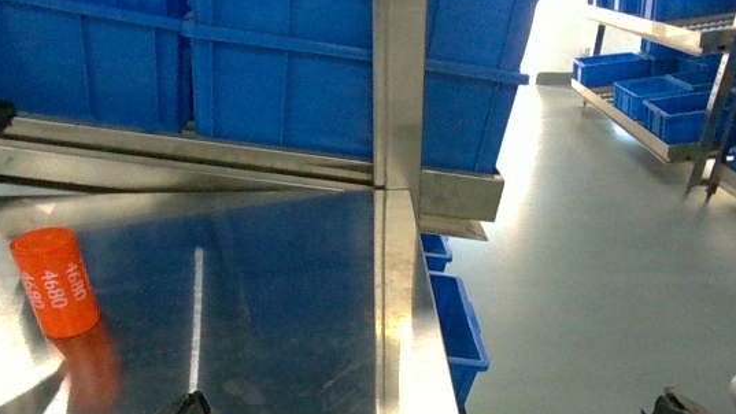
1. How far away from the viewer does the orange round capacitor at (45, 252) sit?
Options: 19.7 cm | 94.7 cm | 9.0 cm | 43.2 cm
43.2 cm
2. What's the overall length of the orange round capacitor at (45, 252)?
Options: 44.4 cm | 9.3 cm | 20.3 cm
9.3 cm
